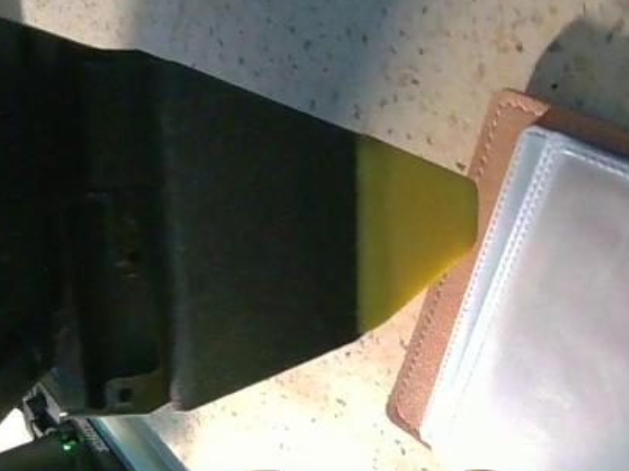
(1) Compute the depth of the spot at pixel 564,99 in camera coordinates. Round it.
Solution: 0.14 m
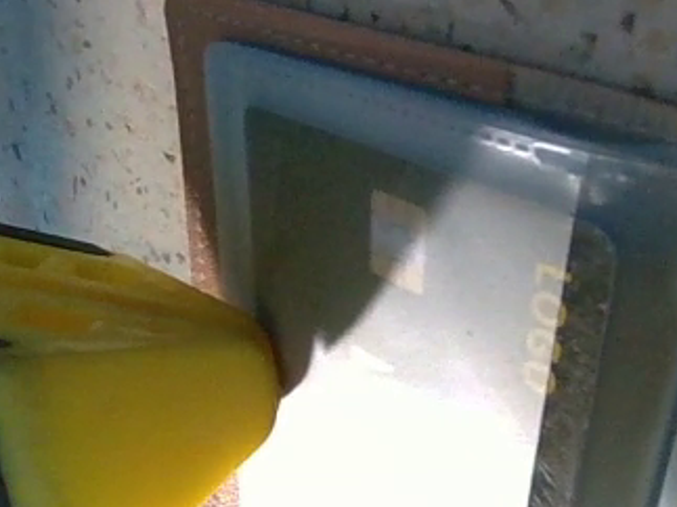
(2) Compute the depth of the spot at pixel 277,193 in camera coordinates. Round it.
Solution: 0.11 m
